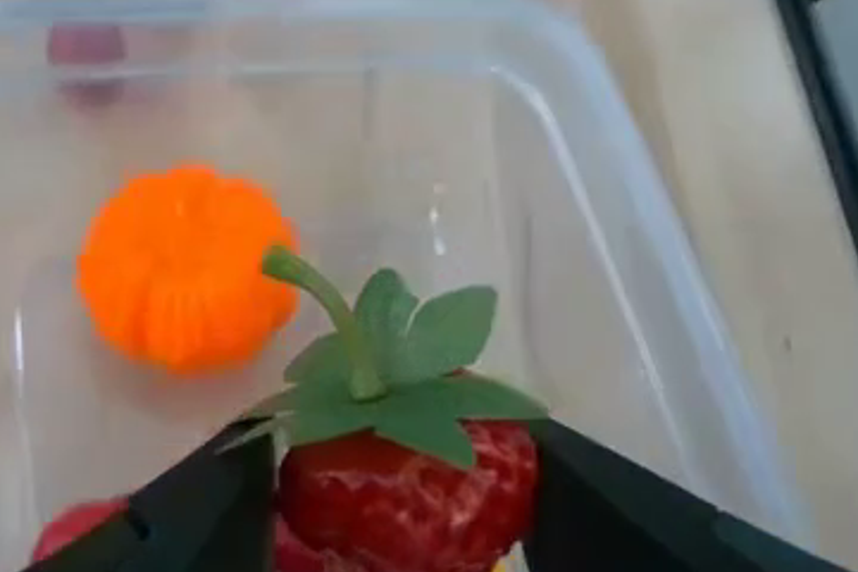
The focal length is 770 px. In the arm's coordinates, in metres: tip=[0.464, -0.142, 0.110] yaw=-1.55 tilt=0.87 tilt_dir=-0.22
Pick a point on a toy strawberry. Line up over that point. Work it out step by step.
Toy strawberry: pixel (408, 499)
Spot straight below the gripper: (397, 445)
Error right in the image ≈ -0.006 m
Error up in the image ≈ -0.013 m
Image right, in the arm's axes = (cos(yaw), sin(yaw)) = (cos(-1.55), sin(-1.55)) = (0.021, -1.000)
Image up, in the arm's axes = (-sin(yaw), cos(yaw)) = (1.000, 0.021)
Move = error right × image right + error up × image up = -0.006 × (0.021, -1.000) + (-0.013) × (1.000, 0.021) = (-0.013, 0.006) m
Target = tip + move = (0.464, -0.142) + (-0.013, 0.006) = (0.451, -0.136) m
Distance to move = √((-0.013)² + 0.006²) = 0.014 m
Already lined up (within 0.02 m)? 0.014 < 0.02, so yes
